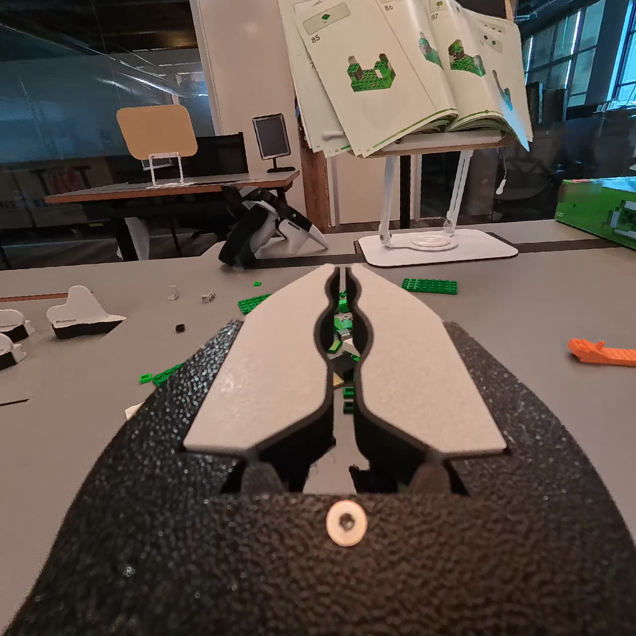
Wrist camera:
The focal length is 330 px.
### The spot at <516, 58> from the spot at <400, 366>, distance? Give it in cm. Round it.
63

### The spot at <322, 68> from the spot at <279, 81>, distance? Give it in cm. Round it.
357

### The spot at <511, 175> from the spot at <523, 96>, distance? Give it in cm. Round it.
313

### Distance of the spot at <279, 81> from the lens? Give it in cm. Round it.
321

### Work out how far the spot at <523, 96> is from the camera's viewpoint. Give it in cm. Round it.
47

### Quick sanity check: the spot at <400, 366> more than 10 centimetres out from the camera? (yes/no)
No.

